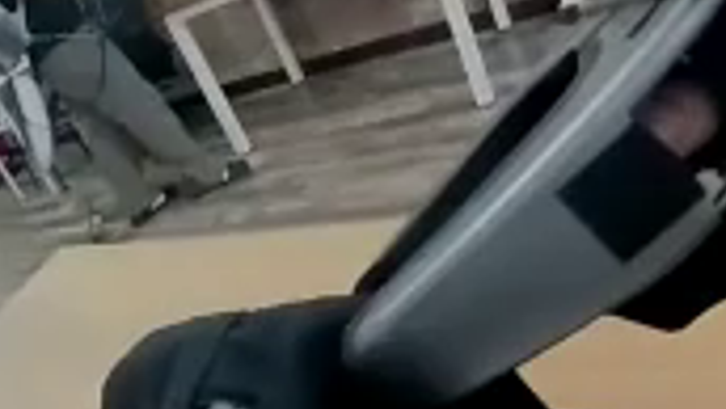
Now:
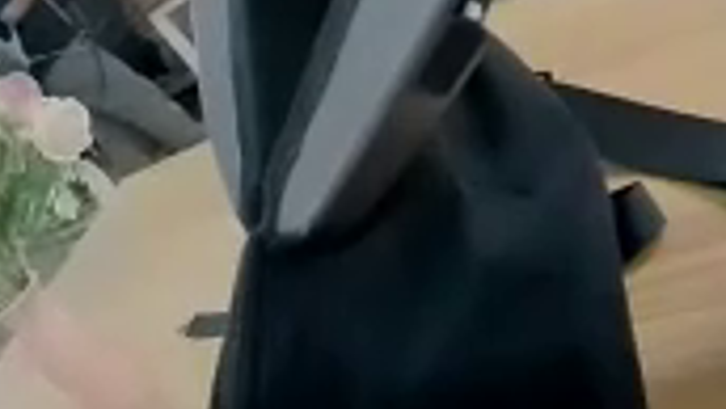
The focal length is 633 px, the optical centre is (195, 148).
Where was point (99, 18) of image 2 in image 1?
[115, 7]
